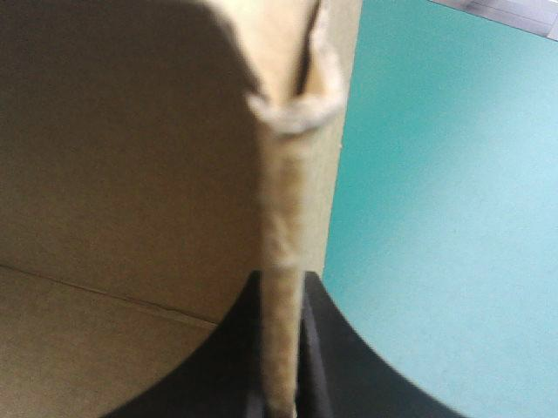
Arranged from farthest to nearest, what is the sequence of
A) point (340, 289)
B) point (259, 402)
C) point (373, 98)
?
point (373, 98) > point (340, 289) > point (259, 402)

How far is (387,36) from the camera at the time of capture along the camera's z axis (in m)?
0.38

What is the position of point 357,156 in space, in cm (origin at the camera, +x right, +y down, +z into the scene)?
(5.5, -2.3, 29.8)

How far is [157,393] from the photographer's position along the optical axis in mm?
65

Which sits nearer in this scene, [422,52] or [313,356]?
[313,356]

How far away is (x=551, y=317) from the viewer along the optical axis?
228mm

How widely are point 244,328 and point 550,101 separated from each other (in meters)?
0.33

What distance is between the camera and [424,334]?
225 millimetres

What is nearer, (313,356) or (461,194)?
(313,356)

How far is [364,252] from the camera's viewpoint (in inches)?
9.91

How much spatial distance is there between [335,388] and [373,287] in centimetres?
17.9

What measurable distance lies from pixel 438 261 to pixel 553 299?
0.199 feet

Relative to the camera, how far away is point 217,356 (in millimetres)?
77

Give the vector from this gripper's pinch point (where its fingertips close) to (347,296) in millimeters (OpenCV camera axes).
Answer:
(37, 27, 114)

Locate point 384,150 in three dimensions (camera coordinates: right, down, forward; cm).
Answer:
(7.4, -2.7, 30.0)

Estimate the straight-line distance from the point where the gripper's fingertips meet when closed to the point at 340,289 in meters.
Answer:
0.12

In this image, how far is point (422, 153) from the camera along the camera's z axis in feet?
0.97

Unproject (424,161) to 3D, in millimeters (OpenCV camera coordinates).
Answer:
(99, -18, 293)

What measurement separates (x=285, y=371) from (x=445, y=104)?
0.929 ft

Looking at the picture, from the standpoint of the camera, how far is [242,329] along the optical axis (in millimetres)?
86

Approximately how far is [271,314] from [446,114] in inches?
10.67

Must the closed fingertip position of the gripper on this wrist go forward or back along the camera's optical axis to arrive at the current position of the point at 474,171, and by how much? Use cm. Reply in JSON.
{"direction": "forward", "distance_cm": 16.6}

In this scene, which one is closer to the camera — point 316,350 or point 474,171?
point 316,350

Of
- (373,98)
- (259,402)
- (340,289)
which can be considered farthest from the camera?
(373,98)

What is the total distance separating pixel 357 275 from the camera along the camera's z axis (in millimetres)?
244

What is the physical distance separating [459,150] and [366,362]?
0.836ft
